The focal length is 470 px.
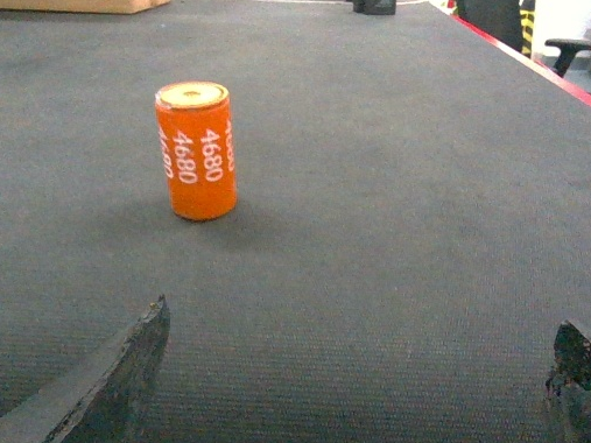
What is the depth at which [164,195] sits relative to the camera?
350 millimetres

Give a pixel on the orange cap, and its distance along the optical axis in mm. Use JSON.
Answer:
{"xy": [196, 153], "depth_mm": 294}

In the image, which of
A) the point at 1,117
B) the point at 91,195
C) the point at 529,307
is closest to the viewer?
the point at 529,307

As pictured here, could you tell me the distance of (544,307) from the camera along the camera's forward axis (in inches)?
10.08

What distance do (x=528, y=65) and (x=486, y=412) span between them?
0.71 metres

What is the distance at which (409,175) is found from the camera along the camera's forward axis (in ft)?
1.27

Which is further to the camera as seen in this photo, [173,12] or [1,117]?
[173,12]

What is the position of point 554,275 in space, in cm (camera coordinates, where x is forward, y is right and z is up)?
(27.7, 15.4, -3.2)

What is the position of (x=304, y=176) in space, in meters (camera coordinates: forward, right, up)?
(0.380, 0.008, 0.036)

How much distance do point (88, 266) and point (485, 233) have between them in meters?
0.25

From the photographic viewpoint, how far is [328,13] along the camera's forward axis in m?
1.19

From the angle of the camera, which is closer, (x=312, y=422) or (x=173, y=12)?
(x=312, y=422)

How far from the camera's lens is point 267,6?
4.224 ft

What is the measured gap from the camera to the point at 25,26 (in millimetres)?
950

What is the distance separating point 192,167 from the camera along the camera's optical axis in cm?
29.9

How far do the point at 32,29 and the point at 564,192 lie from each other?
3.241 ft

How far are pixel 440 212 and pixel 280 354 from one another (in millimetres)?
169

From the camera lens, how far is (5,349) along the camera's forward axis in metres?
0.23
